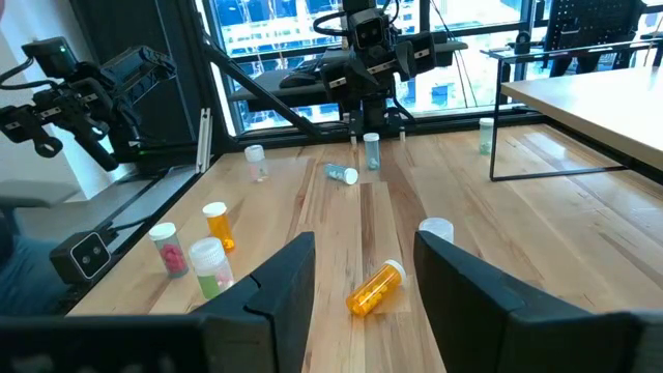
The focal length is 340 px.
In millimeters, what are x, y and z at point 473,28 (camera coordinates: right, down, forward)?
(1300, -1526, 3196)

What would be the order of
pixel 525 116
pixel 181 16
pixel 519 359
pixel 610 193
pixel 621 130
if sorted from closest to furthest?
1. pixel 519 359
2. pixel 621 130
3. pixel 610 193
4. pixel 181 16
5. pixel 525 116

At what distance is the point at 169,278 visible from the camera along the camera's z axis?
38.7 cm

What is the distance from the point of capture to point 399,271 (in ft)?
1.07

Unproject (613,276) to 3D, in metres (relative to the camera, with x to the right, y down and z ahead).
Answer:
(0.264, 0.085, 0.319)

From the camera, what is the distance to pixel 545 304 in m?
0.06

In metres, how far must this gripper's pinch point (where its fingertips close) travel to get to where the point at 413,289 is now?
0.24

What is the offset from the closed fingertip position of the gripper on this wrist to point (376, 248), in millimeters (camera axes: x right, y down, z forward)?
(35, 53, 289)

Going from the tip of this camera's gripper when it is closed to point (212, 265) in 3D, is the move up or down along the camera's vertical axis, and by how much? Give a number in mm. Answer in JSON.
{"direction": "down", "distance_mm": 57}

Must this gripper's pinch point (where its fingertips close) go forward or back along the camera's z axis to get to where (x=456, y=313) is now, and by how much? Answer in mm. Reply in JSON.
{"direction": "back", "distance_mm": 32}

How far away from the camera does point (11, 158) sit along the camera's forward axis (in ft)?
5.72

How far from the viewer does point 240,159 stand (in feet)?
2.40

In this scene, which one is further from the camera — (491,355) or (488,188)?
(488,188)

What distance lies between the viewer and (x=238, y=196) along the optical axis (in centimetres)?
56.7

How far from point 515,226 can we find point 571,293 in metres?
0.11

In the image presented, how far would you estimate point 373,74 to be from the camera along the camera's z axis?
0.54 meters

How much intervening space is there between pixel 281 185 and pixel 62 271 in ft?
1.04

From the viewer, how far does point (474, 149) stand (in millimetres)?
636

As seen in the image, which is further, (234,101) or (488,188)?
(234,101)

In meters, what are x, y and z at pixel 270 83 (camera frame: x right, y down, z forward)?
(-0.236, -0.365, 1.173)

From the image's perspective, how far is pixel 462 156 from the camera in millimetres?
612

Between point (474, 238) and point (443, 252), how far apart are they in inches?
13.31

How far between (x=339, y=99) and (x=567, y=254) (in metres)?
0.38

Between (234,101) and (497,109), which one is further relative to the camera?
(234,101)

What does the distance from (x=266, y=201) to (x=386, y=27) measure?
0.34 metres

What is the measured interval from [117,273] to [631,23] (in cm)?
276.2

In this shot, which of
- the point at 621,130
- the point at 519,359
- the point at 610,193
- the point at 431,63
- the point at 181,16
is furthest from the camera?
the point at 181,16
